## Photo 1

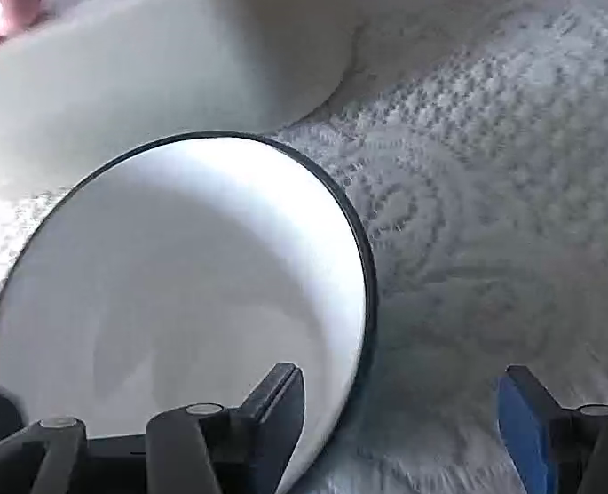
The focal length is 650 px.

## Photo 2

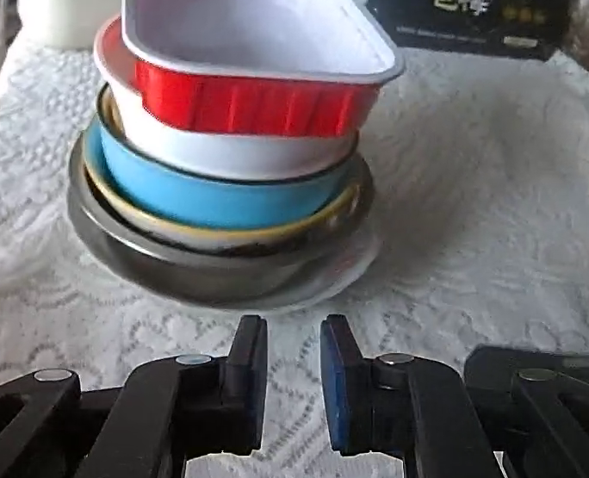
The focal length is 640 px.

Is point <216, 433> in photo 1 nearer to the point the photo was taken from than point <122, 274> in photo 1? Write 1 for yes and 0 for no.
1
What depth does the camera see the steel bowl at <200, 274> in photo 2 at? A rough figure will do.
~12 inches.
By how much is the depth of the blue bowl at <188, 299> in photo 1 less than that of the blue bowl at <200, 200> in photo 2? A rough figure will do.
2 inches.
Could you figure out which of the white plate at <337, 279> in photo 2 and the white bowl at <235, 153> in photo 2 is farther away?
The white plate.
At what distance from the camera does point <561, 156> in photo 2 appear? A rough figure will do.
~22 inches.
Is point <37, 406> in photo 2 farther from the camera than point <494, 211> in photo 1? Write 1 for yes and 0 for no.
0
